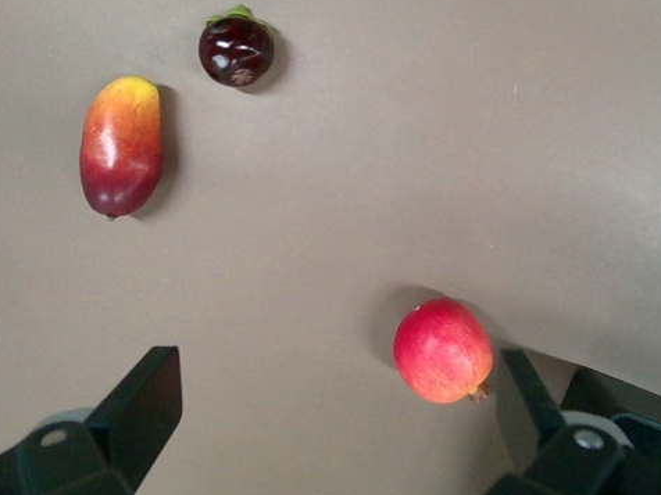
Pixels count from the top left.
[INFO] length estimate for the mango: 0.117 metres.
